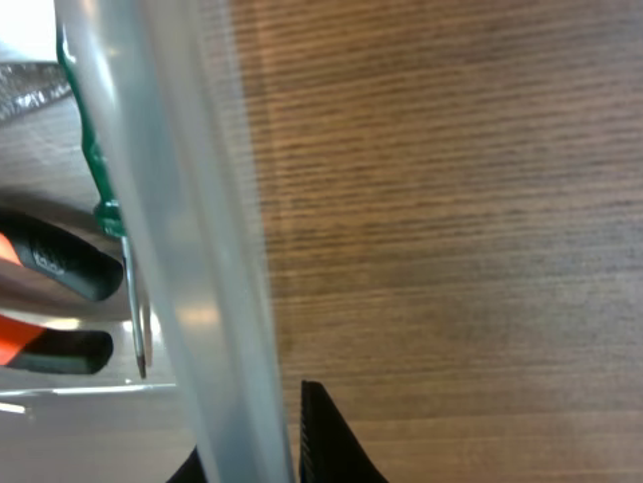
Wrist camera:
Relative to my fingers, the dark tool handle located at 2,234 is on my left.
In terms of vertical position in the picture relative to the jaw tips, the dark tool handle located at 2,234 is further up.
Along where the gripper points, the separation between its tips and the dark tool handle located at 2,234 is 1.7 in.
